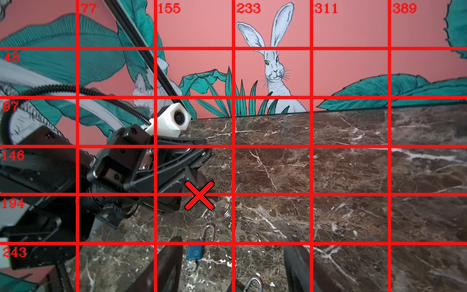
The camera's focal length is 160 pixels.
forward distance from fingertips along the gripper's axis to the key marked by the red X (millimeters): 51
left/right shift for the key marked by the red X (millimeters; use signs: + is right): -26
